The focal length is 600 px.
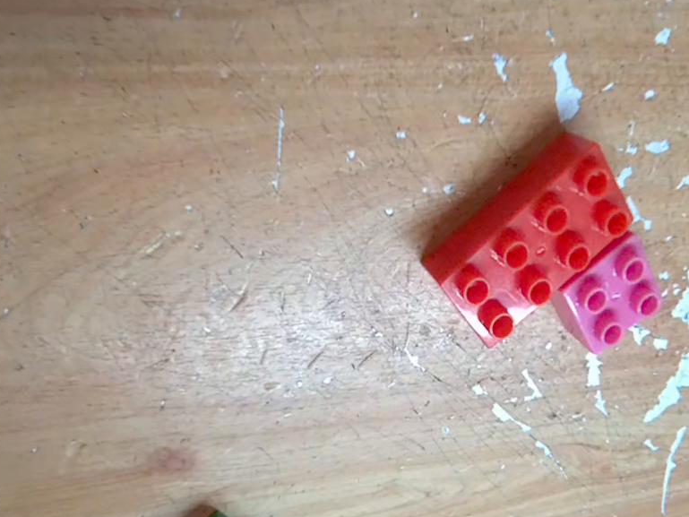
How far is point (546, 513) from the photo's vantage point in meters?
0.255

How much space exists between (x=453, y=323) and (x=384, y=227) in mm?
44

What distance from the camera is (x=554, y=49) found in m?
0.188

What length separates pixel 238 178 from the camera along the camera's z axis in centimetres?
18.0

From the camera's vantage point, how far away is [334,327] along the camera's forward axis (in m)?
0.202

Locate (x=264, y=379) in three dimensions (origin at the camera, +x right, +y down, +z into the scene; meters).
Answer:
(-0.025, 0.039, 0.203)

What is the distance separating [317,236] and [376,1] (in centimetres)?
6.4

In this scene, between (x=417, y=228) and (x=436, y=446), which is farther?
(x=436, y=446)

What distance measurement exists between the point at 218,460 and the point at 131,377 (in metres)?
0.041

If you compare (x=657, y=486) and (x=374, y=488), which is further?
(x=657, y=486)

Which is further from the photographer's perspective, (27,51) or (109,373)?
(109,373)

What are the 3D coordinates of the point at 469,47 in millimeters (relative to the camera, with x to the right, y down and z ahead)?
(38, -57, 182)

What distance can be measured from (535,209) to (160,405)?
13.2 cm

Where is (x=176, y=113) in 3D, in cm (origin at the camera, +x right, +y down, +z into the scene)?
(-4.3, -3.5, 17.2)

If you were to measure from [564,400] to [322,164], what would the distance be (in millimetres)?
136

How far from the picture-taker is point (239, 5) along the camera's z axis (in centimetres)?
16.7

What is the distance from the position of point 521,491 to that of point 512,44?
0.168 m

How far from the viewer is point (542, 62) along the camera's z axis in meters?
0.188

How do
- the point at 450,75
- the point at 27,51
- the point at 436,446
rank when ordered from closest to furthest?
the point at 27,51 → the point at 450,75 → the point at 436,446

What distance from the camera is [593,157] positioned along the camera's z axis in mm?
181

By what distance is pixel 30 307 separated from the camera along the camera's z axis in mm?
180

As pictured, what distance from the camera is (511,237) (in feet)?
0.597

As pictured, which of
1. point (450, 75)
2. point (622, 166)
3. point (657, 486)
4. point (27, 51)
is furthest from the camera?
point (657, 486)
